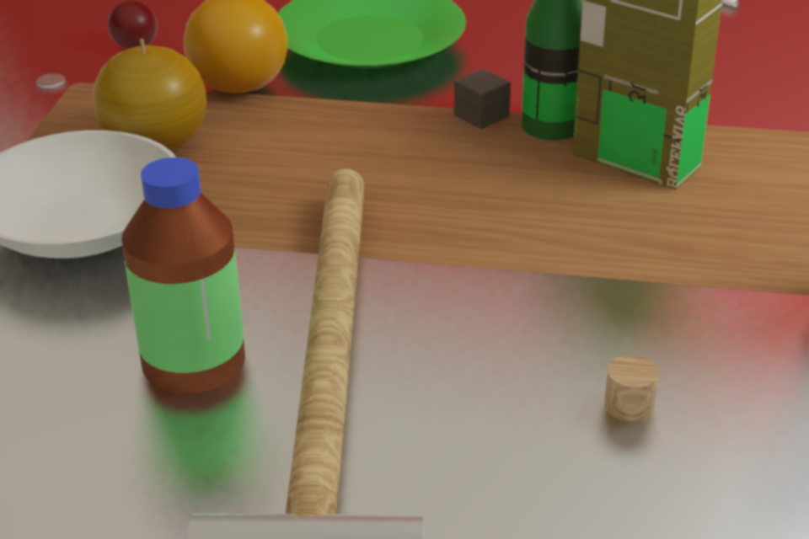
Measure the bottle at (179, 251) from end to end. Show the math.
True span ≈ 13.4 cm
Endpoints: (166, 157), (199, 392)
Apparent span = √((199 − 166)² + (392 − 157)²) = 237 px
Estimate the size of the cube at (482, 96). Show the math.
True span ≈ 4.6 cm
Endpoints: (482, 69), (482, 128)
Apparent span = 128 − 69 = 59 px
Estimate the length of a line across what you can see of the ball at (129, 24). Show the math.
True span ≈ 4.0 cm
Endpoints: (107, 29), (156, 18)
Apparent span = √((156 − 107)² + (29 − 18)²) = 50 px
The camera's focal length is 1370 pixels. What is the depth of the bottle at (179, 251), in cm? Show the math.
Depth = focal length × true span / apparent span = 1370 × 13.4 / 237 = 77.5 cm
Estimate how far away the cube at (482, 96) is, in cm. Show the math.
Depth = focal length × true span / apparent span = 1370 × 4.6 / 59 = 106.8 cm
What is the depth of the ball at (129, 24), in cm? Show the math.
Depth = focal length × true span / apparent span = 1370 × 4.0 / 50 = 109.6 cm
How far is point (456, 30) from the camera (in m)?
1.10
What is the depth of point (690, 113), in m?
0.91
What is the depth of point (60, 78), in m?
1.08
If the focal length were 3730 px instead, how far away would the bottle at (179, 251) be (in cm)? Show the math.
Depth = focal length × true span / apparent span = 3730 × 13.4 / 237 = 210.9 cm
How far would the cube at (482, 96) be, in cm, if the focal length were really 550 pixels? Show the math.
Depth = focal length × true span / apparent span = 550 × 4.6 / 59 = 42.9 cm
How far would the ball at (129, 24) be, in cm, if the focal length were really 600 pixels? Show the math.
Depth = focal length × true span / apparent span = 600 × 4.0 / 50 = 48.0 cm
